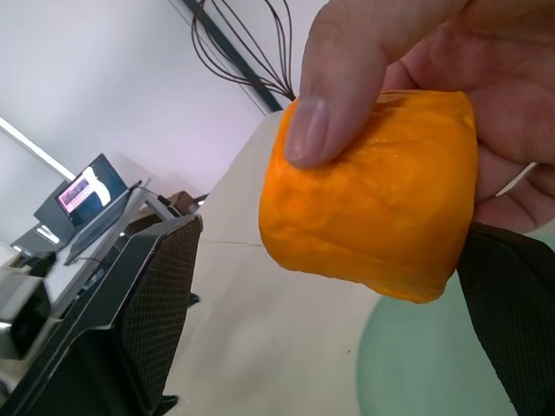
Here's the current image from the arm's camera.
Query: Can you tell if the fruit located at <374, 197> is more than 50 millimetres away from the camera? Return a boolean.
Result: true
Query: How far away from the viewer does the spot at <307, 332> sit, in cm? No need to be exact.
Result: 34 centimetres
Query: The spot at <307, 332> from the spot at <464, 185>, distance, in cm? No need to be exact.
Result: 28 centimetres
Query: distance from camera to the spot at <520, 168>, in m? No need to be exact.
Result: 0.11 metres
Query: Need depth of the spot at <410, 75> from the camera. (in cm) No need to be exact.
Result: 13 centimetres
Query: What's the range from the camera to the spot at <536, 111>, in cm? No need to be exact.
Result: 10 centimetres
